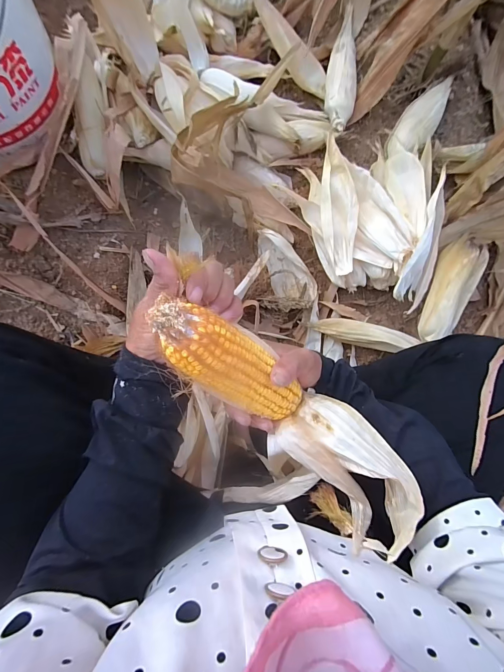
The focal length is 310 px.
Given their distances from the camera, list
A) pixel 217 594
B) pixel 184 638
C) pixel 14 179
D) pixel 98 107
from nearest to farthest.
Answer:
pixel 184 638, pixel 217 594, pixel 98 107, pixel 14 179

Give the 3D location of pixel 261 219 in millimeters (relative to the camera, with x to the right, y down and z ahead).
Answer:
(18, -227, 610)

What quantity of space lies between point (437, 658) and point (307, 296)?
50.6 cm

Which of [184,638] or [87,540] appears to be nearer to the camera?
[184,638]

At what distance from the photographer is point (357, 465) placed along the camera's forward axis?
284mm

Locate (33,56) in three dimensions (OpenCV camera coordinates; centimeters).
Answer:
(-32.9, -42.1, 47.2)

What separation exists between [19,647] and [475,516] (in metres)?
0.332

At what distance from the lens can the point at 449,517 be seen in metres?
0.278

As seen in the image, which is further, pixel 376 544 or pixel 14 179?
pixel 14 179

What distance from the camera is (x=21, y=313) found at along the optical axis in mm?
567

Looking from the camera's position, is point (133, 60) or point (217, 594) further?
point (133, 60)

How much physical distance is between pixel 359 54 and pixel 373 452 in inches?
29.19

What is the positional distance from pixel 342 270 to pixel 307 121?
0.305 metres

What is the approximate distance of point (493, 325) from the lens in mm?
598

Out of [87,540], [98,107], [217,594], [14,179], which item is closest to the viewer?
[217,594]

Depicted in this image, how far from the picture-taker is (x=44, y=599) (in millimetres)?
192

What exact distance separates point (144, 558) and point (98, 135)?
2.138 feet

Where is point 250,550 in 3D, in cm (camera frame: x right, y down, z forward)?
(-0.1, 14.7, 21.4)

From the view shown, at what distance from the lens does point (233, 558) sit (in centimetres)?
20.8

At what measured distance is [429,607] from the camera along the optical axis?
0.630 feet

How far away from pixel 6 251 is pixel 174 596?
63.4 centimetres

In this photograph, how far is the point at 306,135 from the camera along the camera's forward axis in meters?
0.582

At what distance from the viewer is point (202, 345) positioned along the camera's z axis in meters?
0.226
